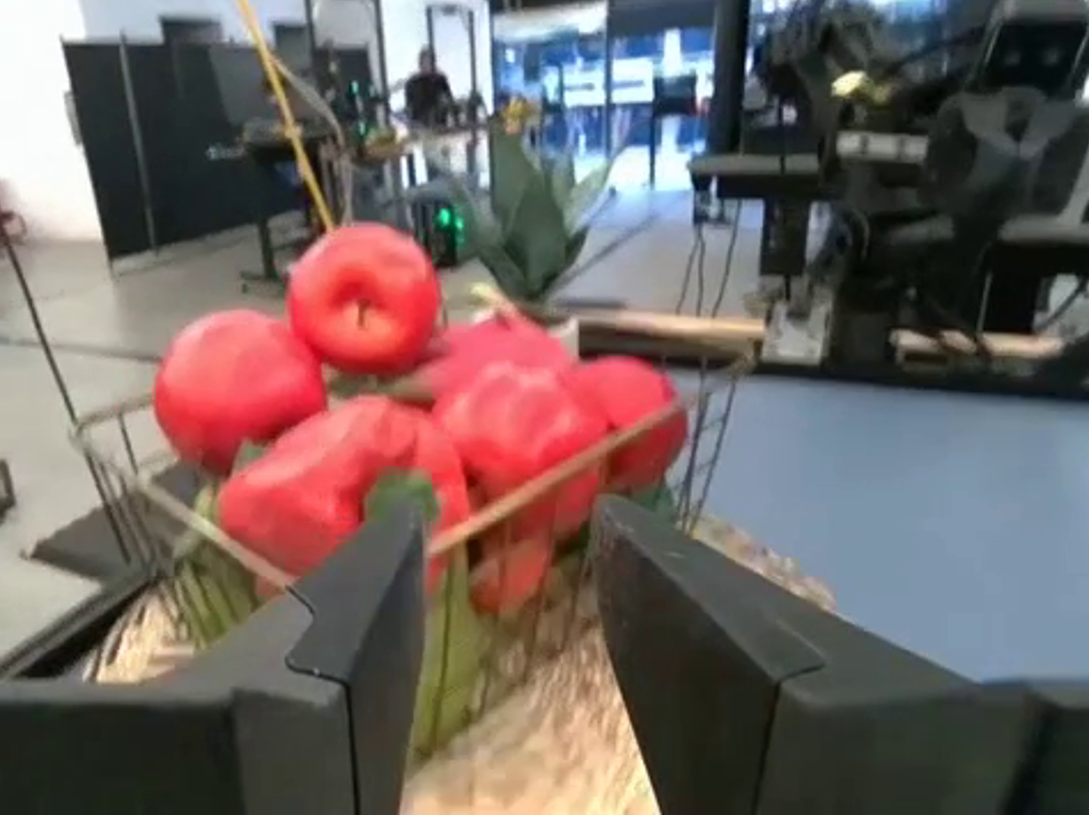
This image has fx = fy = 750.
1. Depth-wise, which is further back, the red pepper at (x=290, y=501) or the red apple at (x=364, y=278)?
The red apple is farther.
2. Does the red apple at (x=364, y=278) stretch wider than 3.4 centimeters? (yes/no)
yes
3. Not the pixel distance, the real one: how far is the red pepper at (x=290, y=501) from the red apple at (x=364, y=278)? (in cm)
I get 16.5 centimeters.
